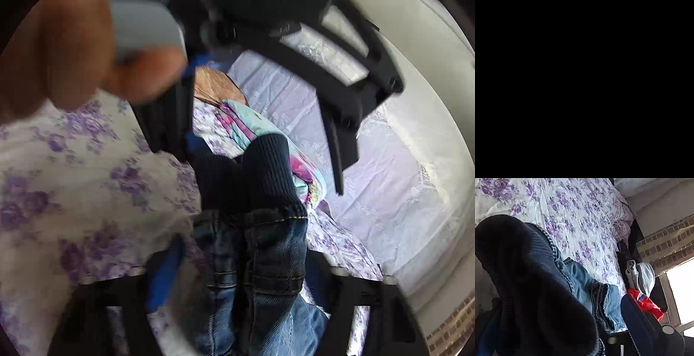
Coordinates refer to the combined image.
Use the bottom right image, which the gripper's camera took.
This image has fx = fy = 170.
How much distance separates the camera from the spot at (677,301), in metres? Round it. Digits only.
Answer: 1.20
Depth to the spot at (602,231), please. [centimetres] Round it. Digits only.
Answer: 73
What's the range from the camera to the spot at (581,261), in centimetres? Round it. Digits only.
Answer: 43
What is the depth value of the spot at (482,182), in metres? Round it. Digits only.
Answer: 0.19
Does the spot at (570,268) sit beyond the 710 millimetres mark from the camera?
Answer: No
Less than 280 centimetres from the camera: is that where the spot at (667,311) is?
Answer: Yes
